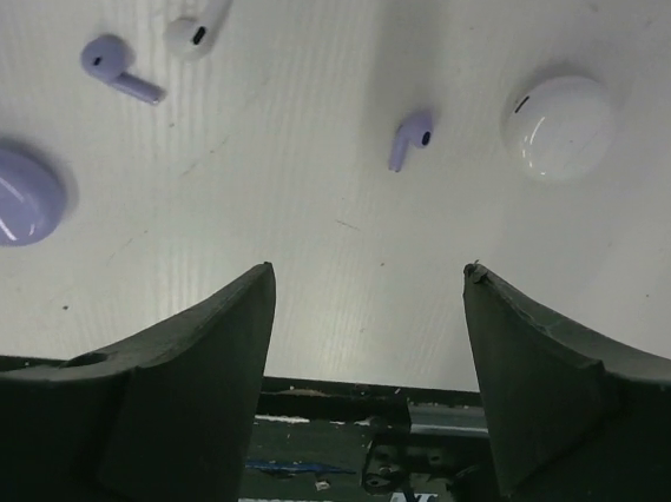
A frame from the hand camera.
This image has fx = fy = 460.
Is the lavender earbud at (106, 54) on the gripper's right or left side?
left

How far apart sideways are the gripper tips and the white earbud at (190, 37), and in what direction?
left by 0.069 m

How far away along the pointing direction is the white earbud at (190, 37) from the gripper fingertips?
roughly 0.086 m

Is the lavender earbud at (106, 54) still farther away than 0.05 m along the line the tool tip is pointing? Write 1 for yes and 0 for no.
1

